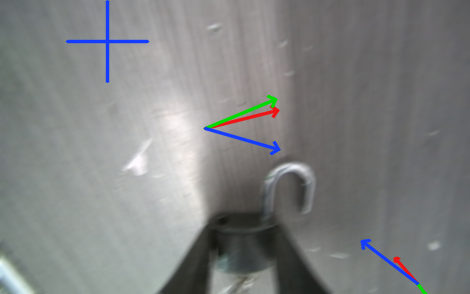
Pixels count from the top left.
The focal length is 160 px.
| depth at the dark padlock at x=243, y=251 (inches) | 3.2 |
